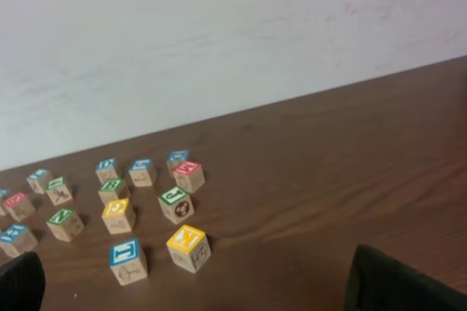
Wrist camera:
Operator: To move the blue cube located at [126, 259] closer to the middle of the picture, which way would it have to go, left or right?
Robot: Right
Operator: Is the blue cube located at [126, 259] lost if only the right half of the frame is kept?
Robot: Yes
